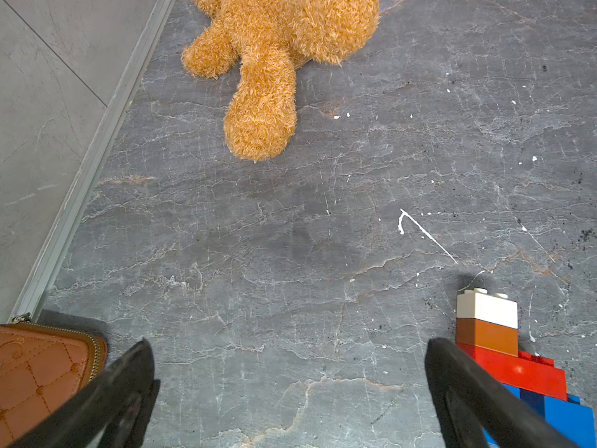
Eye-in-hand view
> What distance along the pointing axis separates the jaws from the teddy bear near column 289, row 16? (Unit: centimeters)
22.9 cm
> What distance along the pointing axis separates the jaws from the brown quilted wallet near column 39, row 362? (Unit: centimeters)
9.1 cm
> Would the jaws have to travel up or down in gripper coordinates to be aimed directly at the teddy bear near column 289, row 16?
up
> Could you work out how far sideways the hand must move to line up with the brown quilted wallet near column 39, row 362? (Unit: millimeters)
215 mm to the left
